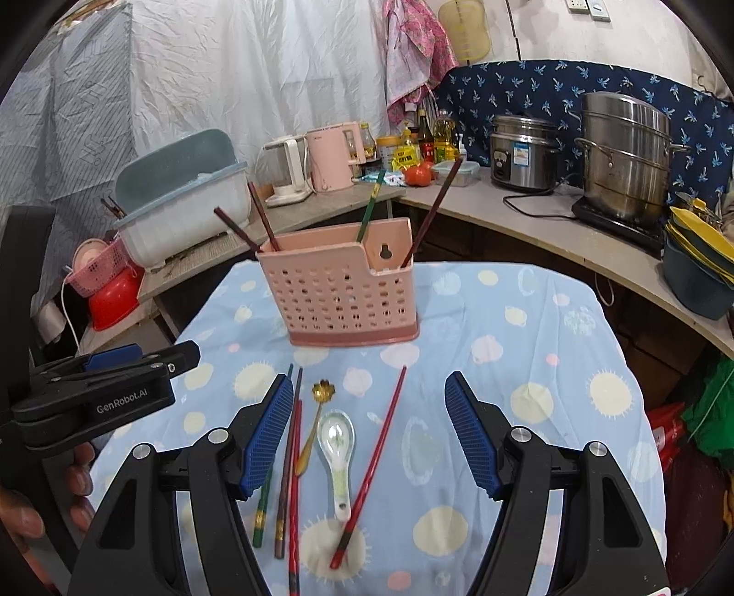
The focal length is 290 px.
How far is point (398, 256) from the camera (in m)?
0.365
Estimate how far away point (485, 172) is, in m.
1.086
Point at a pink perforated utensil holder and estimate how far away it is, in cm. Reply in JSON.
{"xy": [341, 298], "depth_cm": 34.2}
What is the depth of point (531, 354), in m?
0.311
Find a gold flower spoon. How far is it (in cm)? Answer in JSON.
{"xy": [317, 412], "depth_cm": 30.4}
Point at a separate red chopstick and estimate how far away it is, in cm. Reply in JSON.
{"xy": [373, 464], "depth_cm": 24.3}
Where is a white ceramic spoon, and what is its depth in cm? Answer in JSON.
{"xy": [338, 449], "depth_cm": 25.8}
